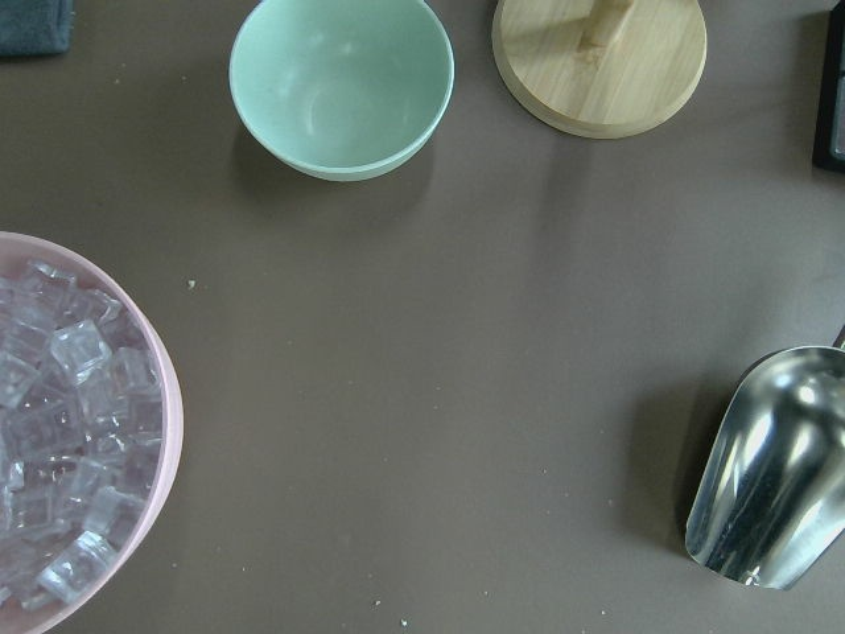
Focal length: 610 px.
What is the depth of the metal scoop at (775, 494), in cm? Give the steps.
True size ≈ 14.6 cm
Edges: (744, 584), (826, 348)
Apparent size = sqrt((826 - 744)^2 + (584 - 348)^2) = 250 px
Depth = focal length * true size / apparent size = 610 * 14.6 / 250 = 35.6 cm
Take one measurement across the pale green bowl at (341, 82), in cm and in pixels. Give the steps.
True size ≈ 13.0 cm
Edges: (231, 90), (450, 90)
Apparent size = 450 - 231 = 219 px
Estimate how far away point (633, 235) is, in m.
0.408
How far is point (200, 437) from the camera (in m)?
0.379
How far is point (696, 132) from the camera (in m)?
0.423
